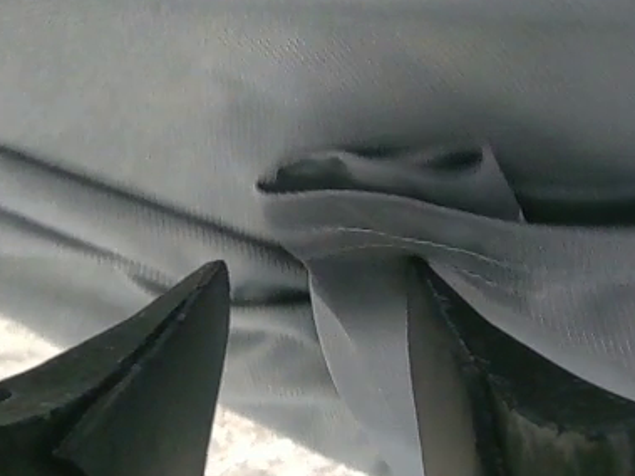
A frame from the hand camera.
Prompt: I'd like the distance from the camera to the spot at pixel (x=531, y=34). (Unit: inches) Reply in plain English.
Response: Relative to the camera, the spot at pixel (x=531, y=34) sits at a depth of 4.5 inches.

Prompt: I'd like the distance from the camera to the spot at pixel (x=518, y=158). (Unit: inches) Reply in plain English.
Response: Relative to the camera, the spot at pixel (x=518, y=158) sits at a depth of 5.2 inches.

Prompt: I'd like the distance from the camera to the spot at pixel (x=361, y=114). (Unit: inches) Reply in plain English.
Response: Relative to the camera, the spot at pixel (x=361, y=114) sits at a depth of 5.4 inches.

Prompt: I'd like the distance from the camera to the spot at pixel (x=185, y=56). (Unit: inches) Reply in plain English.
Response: Relative to the camera, the spot at pixel (x=185, y=56) sits at a depth of 5.6 inches.

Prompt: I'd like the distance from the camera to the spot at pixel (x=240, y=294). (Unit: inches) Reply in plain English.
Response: Relative to the camera, the spot at pixel (x=240, y=294) sits at a depth of 6.9 inches.

